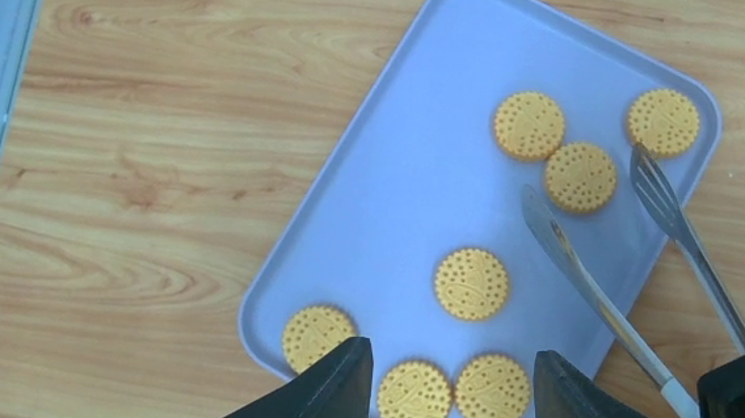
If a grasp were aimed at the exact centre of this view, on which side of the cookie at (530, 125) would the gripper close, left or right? left
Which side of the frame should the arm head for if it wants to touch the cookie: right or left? right
